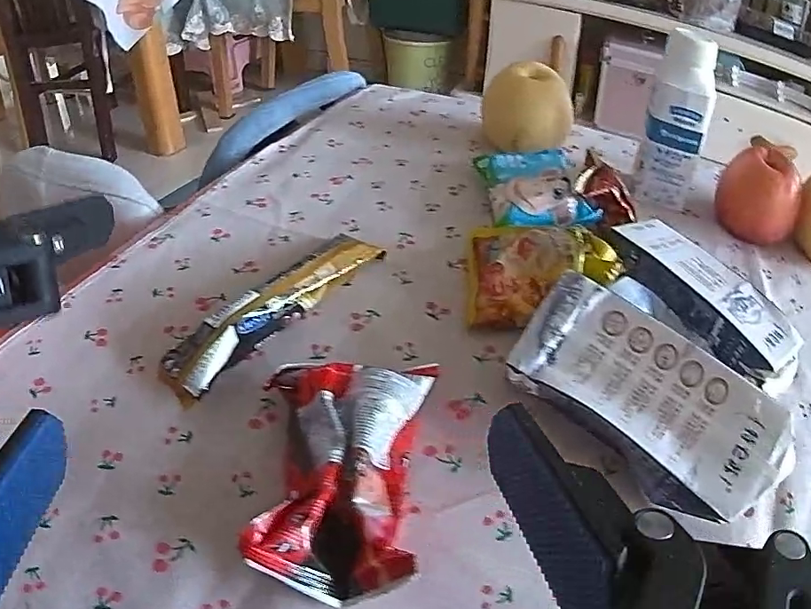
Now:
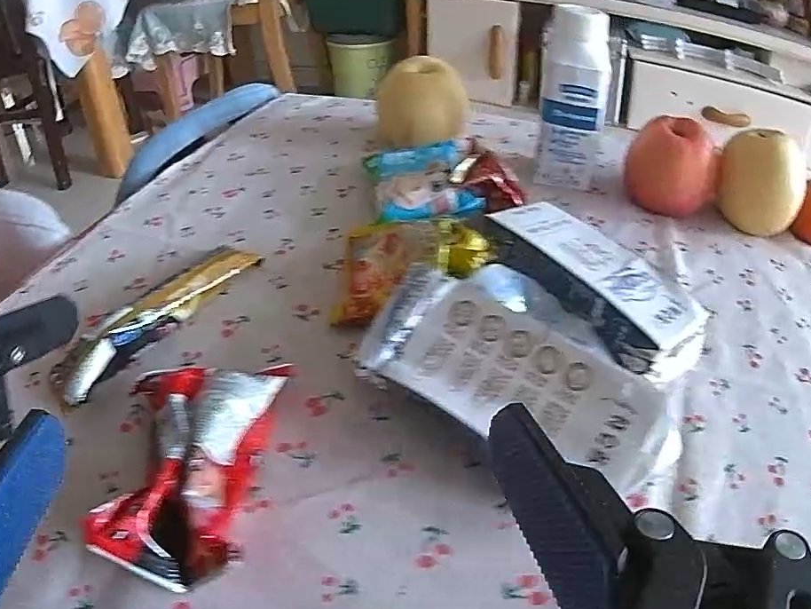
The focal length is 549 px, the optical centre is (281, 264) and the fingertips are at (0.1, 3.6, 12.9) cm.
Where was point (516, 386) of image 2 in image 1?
[662, 397]
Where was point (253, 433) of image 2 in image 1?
[402, 435]
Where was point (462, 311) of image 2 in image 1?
[613, 321]
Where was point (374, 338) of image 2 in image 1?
[527, 343]
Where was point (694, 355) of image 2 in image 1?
[789, 378]
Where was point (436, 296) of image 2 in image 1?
[589, 304]
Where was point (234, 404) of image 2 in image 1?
[391, 404]
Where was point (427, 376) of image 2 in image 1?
[580, 384]
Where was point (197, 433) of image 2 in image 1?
[358, 434]
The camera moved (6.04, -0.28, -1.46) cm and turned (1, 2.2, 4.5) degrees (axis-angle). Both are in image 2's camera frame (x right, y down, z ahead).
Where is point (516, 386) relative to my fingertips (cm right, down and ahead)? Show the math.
Match in image 1: (662, 397)
Lens distortion: too large to triangulate
Depth by eye: about 19.9 cm
Right of the camera: about 9.3 cm
Down from the camera: about 4.8 cm
Offset = (right, down, depth) - fingertips = (9.3, 4.8, 19.9) - (0.1, 3.6, 12.9) = (9.2, 1.2, 7.0) cm
Would the fingertips close on that exact spot? no
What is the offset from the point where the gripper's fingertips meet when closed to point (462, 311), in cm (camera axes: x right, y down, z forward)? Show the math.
Match in image 1: (613, 321)
Lens distortion: too large to triangulate
Depth by eye: about 22.5 cm
Right of the camera: about 7.7 cm
Down from the camera: about 2.0 cm
Offset = (right, down, depth) - fingertips = (7.7, 2.0, 22.5) - (0.1, 3.6, 12.9) = (7.6, -1.6, 9.6) cm
Would the fingertips close on that exact spot? no
